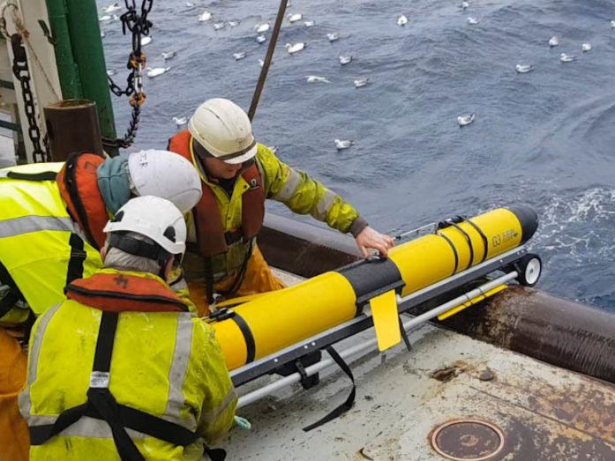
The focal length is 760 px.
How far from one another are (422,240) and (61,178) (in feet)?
7.03

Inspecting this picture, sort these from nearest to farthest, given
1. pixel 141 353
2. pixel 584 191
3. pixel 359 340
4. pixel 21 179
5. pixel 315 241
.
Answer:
pixel 141 353, pixel 21 179, pixel 359 340, pixel 315 241, pixel 584 191

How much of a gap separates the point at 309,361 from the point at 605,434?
132cm

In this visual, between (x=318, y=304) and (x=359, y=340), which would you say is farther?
(x=359, y=340)

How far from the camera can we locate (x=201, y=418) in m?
2.33

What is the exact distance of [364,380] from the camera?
3.76 metres

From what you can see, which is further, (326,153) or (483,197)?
(326,153)

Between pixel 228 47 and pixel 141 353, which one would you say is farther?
pixel 228 47

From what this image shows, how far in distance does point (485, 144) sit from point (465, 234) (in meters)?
7.10

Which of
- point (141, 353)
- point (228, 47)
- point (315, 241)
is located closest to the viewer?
point (141, 353)

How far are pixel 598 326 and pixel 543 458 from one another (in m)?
1.17

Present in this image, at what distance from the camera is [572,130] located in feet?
36.4

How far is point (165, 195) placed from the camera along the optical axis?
2488mm

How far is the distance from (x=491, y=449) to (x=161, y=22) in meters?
19.6

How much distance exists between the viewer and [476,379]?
3664 mm

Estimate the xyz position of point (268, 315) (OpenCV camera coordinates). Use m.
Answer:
(-0.17, 0.38, 3.39)

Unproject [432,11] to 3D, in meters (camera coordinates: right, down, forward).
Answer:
(2.99, -5.22, 18.01)

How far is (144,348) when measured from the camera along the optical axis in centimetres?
202

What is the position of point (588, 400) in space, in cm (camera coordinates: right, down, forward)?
(128, 78, 345)

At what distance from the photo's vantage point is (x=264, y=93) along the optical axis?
14643mm

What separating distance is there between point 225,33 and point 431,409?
16.4 m

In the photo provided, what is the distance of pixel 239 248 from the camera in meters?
3.62

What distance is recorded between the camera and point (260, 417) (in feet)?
11.6
